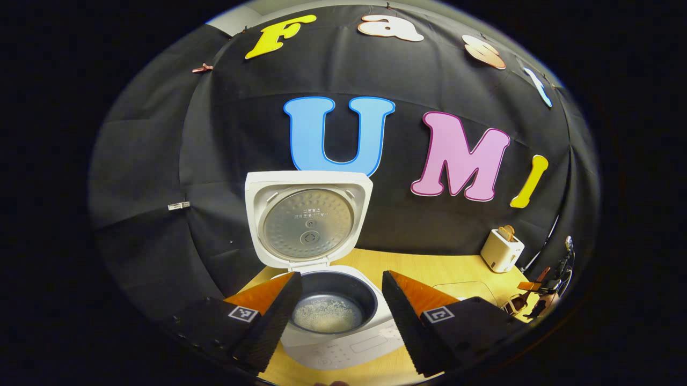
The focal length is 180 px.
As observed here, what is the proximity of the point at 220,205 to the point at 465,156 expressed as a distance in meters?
0.995

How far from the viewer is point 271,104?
48.4cm

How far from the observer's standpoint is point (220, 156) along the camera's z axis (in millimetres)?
592

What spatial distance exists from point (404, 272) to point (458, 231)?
0.987 feet

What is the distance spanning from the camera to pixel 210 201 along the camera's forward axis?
1.992ft

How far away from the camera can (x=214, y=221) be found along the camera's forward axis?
63.1 cm

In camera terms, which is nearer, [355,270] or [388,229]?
[355,270]

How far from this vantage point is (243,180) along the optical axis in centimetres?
64.1

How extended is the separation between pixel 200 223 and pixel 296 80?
776 mm

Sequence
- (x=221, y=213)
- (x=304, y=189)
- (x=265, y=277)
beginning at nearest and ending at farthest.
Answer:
(x=304, y=189) → (x=265, y=277) → (x=221, y=213)

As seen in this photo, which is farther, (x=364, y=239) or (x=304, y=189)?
(x=364, y=239)

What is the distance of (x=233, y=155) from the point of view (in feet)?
1.954

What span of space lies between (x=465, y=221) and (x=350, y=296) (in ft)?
1.805

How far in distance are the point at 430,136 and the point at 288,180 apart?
44.2 centimetres

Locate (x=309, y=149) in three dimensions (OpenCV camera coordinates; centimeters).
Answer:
(-10.6, -17.7, 53.6)

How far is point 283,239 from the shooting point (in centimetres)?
33.8

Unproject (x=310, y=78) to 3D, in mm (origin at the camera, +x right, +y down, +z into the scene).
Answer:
(-103, -440, 432)

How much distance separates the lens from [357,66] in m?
0.395

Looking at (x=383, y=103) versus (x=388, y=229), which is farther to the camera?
(x=388, y=229)

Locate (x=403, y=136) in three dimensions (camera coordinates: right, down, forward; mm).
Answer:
(190, -208, 474)

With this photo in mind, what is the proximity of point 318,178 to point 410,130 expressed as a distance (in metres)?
0.353

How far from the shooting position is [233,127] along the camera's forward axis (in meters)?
0.541

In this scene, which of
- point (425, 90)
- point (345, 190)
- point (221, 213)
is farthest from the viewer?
point (221, 213)
